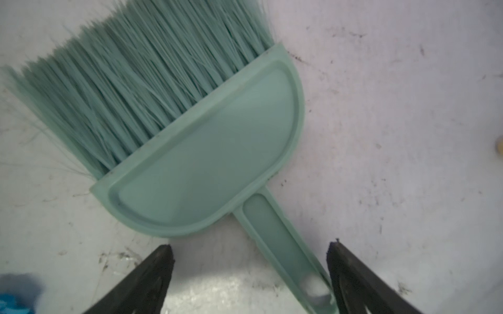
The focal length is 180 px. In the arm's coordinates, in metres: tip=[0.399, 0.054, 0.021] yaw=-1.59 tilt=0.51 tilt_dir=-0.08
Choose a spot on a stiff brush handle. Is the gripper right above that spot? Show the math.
Stiff brush handle: at (274, 236)
Spot straight below the gripper: (246, 246)
Error right in the picture ~ 0.016 m
Error up in the picture ~ 0.006 m
Picture right, in the arm's axes = (cos(yaw), sin(yaw)) = (cos(-1.59), sin(-1.59)) = (-0.019, -1.000)
Picture up, in the arm's axes = (-sin(yaw), cos(yaw)) = (1.000, -0.019)
Move = error right * picture right + error up * picture up = 0.016 * (-0.019, -1.000) + 0.006 * (1.000, -0.019) = (0.006, -0.016) m
Target = tip + move = (0.399, 0.054) + (0.006, -0.016) = (0.405, 0.038) m
Distance to move = sqrt(0.006**2 + (-0.016)**2) = 0.017 m
Lined up (within 0.02 m)? 0.017 < 0.02, so yes
